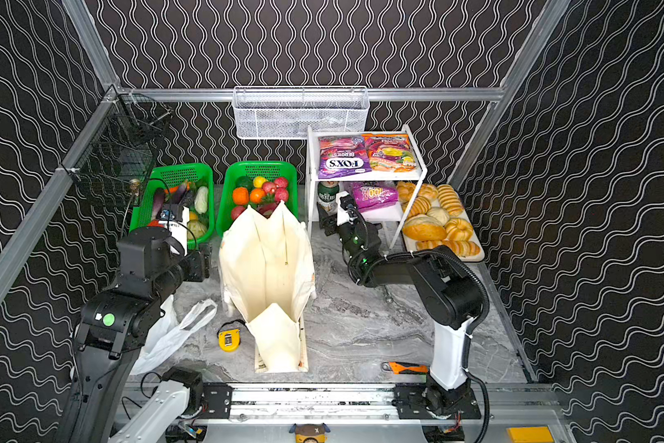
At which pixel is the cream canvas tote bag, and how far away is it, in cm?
(266, 267), 98.9 cm
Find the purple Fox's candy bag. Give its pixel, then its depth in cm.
(337, 155), 79.5 cm
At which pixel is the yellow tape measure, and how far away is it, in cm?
(229, 340), 84.0 cm
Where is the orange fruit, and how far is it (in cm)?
(241, 196), 112.8 cm
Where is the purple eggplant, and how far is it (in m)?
(160, 195), 1.163 m
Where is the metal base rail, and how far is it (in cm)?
(212, 402), 75.5 cm
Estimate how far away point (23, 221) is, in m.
0.619
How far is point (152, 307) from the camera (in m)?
0.429
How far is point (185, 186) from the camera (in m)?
1.165
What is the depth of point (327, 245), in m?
1.055
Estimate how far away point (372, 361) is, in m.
0.825
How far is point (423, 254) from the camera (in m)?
0.595
